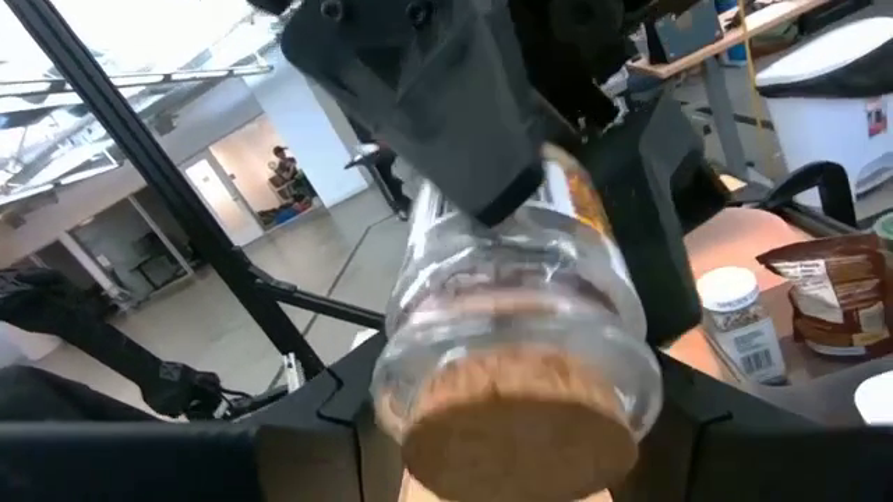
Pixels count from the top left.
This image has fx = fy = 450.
Input: Would pushing the cork stopper to the left, as seen from the camera, move it toward the jar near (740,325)?
Output: no
Input: Judging by the camera image, is 'the gripper is not to the left of the jar' true or false?
Output: false
